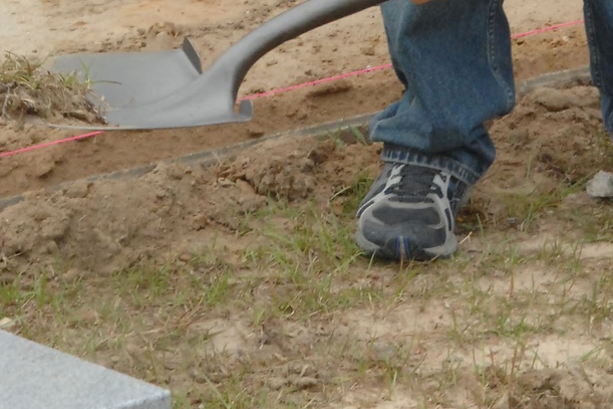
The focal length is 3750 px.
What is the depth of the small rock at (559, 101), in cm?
652.6
